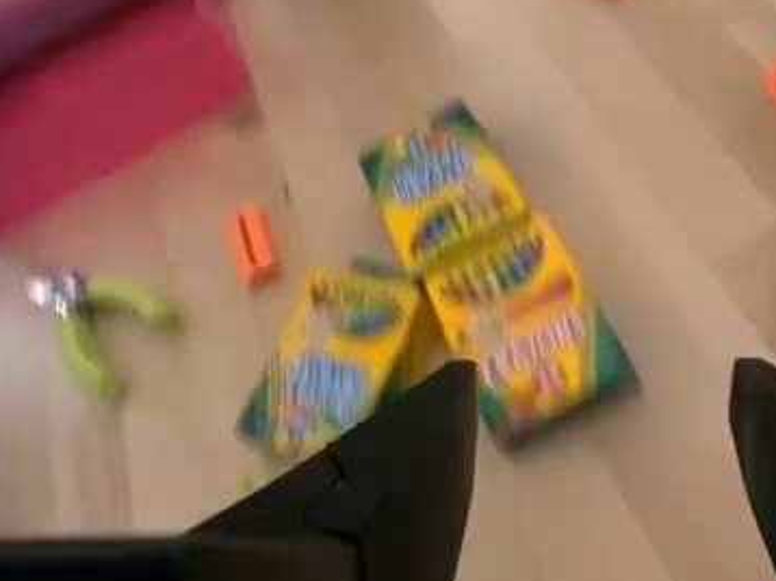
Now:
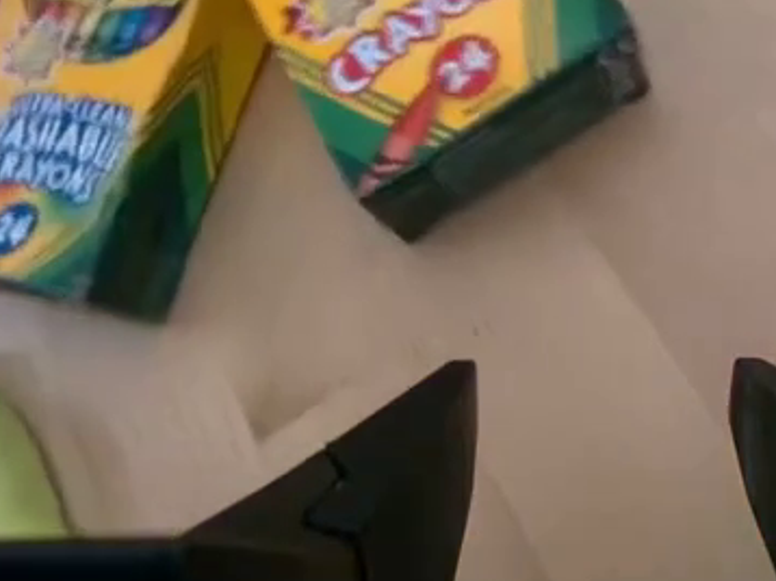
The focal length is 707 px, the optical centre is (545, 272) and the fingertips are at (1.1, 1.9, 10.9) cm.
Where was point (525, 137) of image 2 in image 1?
[576, 413]
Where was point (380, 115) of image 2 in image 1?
[508, 399]
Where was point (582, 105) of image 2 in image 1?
[605, 398]
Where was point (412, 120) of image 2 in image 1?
[523, 404]
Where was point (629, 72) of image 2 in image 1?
[630, 384]
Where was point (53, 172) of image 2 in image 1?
[325, 401]
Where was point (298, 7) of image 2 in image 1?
[466, 333]
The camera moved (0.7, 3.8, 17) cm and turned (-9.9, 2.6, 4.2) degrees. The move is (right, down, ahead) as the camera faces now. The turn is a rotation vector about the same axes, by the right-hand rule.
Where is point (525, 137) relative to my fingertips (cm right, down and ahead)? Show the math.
Same point in image 1: (576, 413)
Lens distortion: small
With the camera's turn undone = (576, 413) rotated by (9.9, -2.6, -4.2) degrees = (549, 288)
Parallax in y = 288 − 137 = 151 px
Pixels from centre = 288 − 272 = 16 px
Depth = (focal length × move down − pixels from centre × move ahead) / parallax = (707 × 3.8 − 16 × 17) / 151 = (2686.6 − 272) / 151 = 2414.6 / 151 = 16.0 cm
Right of the camera = (x − centre x) × depth / focal length = (525 − 545) × 16.0 / 707 = -0.5 cm
Down from the camera = (y − centre y) × depth / focal length = (137 − 272) × 16.0 / 707 = -3.1 cm
Offset = (right, down, depth) − fingertips = (-0.5, -3.1, 16.0) − (1.1, 1.9, 10.9) = (-1.6, -5.0, 5.1) cm
Is that point where the fingertips would close? no
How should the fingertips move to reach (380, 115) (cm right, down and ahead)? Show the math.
Same point in image 1: (508, 399)
Lens distortion: small
With the camera's turn undone = (508, 399) rotated by (9.9, -2.6, -4.2) degrees = (481, 279)
Parallax in y = 279 − 115 = 164 px
Pixels from centre = 279 − 272 = 7 px
Depth = (focal length × move down − pixels from centre × move ahead) / parallax = (707 × 3.8 − 7 × 17) / 164 = (2686.6 − 119) / 164 = 2567.6 / 164 = 15.7 cm
Right of the camera = (x − centre x) × depth / focal length = (380 − 545) × 15.7 / 707 = -3.7 cm
Down from the camera = (y − centre y) × depth / focal length = (115 − 272) × 15.7 / 707 = -3.5 cm
Offset = (right, down, depth) − fingertips = (-3.7, -3.5, 15.7) − (1.1, 1.9, 10.9) = (-4.8, -5.4, 4.8) cm
Is that point where the fingertips would close? no
